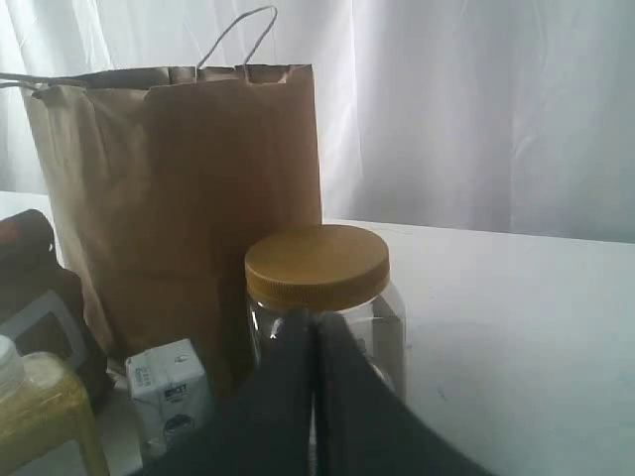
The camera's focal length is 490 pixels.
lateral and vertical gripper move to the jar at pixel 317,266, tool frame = 4mm to the right, then 61mm down
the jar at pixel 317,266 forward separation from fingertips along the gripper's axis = 167mm
